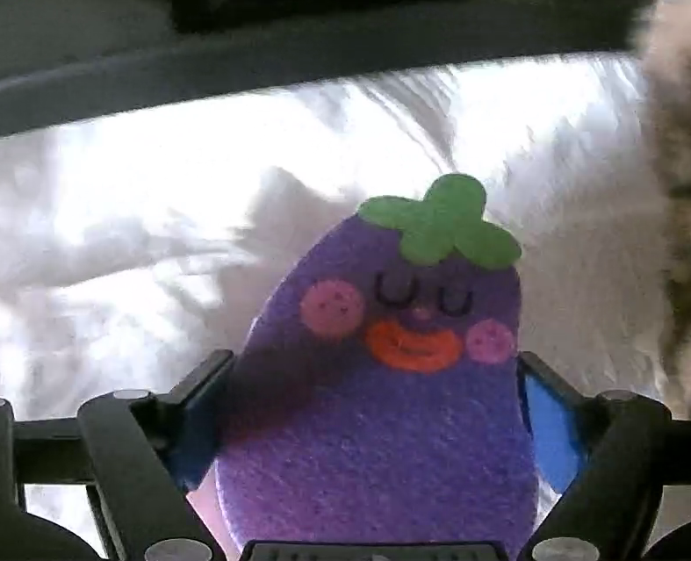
What is the distance between the camera and the point at (305,4)?

~14.2 cm

Please tell me the depth of the point at (182,176) as seen from the camera.

~22.2 cm

Need depth of the point at (583,104) from the camera.

~24.2 cm

What's the 3D distance the point at (305,4) to the point at (182,176)?

~9.7 cm

I want to know how far the point at (53,330) is from the camera.

~20.0 cm

Tell me if the point at (436,552) is nearer to the camera than 3 cm. Yes or no?

No

